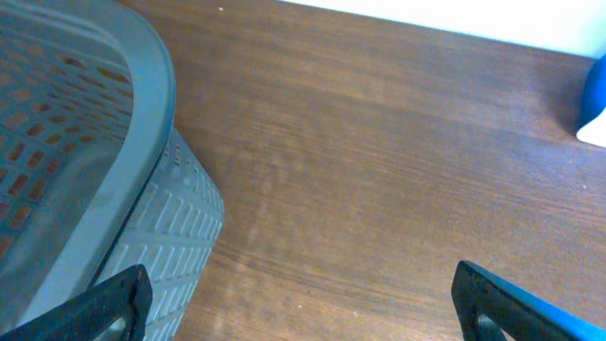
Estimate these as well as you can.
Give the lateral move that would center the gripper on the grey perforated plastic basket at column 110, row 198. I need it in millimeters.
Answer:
83 mm to the left
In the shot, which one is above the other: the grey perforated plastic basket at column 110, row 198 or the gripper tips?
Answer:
the grey perforated plastic basket at column 110, row 198
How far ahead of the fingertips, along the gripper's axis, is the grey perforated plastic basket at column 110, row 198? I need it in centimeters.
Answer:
4.2 cm
